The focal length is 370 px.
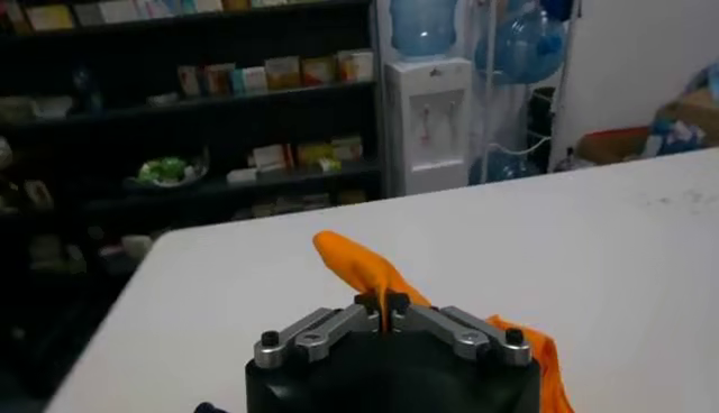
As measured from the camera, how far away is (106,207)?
1.577m

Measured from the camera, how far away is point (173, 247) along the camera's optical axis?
627 millimetres

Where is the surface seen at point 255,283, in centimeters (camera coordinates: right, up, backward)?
(-15.2, -10.4, -52.2)

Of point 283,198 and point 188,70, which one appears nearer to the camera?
point 188,70

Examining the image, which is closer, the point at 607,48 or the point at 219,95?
the point at 219,95

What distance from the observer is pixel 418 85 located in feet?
4.732

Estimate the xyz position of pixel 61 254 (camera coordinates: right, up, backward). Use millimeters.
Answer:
(-1524, -223, -1844)

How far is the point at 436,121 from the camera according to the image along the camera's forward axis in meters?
1.550

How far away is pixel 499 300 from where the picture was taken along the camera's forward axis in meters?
0.446

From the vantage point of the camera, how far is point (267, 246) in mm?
603

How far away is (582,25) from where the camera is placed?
1.796m

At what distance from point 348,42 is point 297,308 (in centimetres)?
152.1

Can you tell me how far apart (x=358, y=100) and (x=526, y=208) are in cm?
130.6

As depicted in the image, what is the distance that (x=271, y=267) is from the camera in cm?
55.0

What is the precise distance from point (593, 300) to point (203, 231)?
60.8 centimetres

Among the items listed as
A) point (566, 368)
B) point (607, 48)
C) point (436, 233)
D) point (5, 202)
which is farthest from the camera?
point (607, 48)

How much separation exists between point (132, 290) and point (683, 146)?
227.3 centimetres

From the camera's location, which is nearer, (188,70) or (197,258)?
(197,258)

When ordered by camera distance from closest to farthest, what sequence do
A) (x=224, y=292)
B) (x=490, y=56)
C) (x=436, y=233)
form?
(x=224, y=292), (x=436, y=233), (x=490, y=56)

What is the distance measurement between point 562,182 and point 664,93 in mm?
1965

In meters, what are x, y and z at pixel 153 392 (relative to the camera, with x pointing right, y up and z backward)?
(-0.220, -0.191, -0.384)

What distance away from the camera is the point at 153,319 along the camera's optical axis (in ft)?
1.570

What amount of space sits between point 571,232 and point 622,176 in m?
0.237
